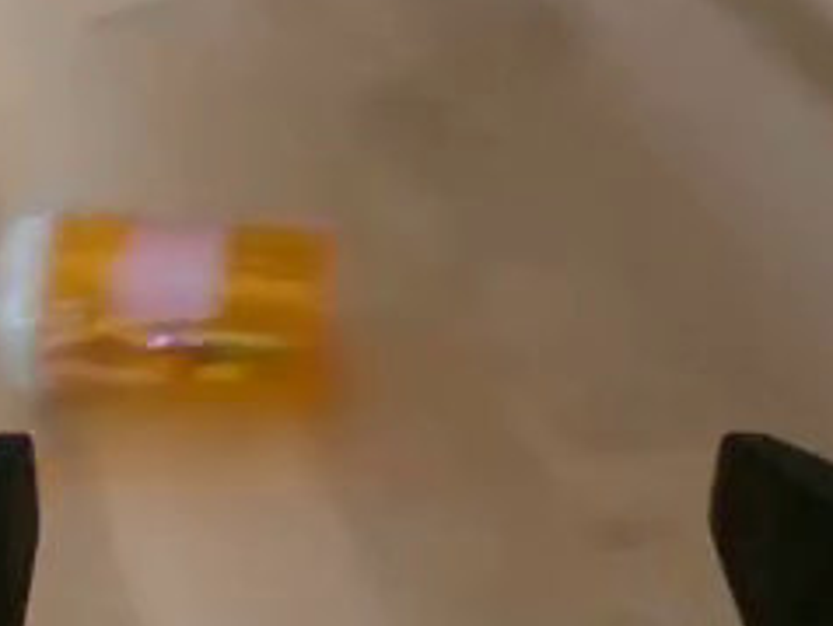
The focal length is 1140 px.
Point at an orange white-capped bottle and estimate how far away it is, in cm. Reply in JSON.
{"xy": [145, 306], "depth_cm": 24.5}
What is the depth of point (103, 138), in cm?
32.4
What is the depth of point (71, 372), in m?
0.254
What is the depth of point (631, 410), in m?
0.260
